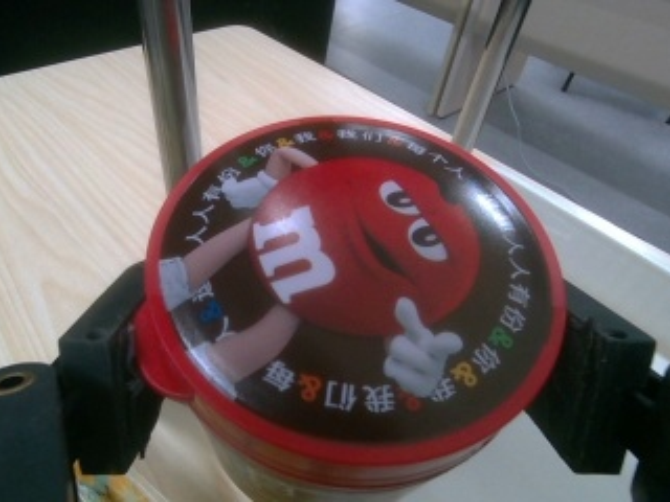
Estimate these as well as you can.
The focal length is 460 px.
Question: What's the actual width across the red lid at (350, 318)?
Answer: Around 64 mm across.

